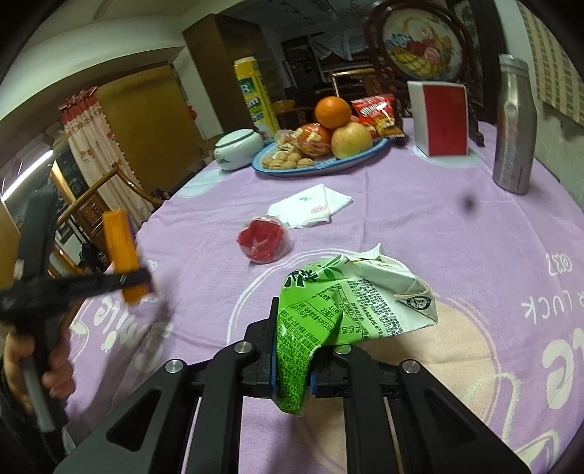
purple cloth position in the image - (x=419, y=226)
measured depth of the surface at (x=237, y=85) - 175.2 cm
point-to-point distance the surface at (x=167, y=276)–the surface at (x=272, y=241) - 17.8 cm
